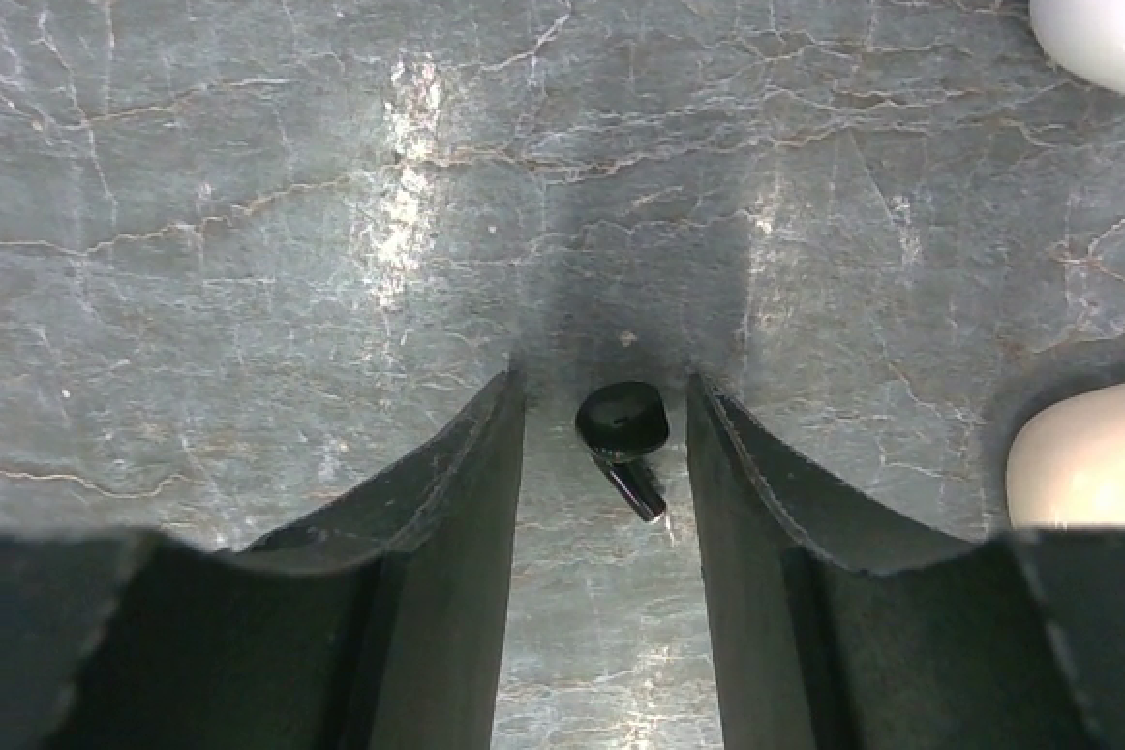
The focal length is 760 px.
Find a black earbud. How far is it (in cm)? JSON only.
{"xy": [622, 419], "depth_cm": 14.8}
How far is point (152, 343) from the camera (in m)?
0.15
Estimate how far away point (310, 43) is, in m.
0.14
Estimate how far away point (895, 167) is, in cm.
14.0
